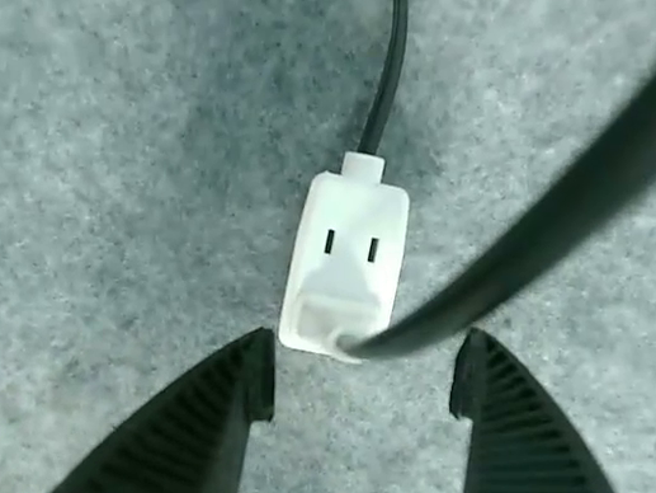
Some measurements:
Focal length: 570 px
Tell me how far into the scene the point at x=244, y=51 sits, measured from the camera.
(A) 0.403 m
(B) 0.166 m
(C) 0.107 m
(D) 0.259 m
(B) 0.166 m
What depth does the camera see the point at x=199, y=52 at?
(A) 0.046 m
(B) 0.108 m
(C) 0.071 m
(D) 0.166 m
(D) 0.166 m
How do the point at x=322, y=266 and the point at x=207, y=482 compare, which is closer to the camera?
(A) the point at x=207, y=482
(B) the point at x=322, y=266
(A) the point at x=207, y=482
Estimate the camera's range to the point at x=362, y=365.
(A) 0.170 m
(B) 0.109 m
(A) 0.170 m
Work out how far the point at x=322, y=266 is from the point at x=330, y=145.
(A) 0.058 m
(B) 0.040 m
(B) 0.040 m
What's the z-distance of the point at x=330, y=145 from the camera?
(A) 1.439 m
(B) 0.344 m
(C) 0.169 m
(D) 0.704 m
(C) 0.169 m
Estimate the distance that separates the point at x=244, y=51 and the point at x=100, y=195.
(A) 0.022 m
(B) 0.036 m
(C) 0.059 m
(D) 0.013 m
(C) 0.059 m
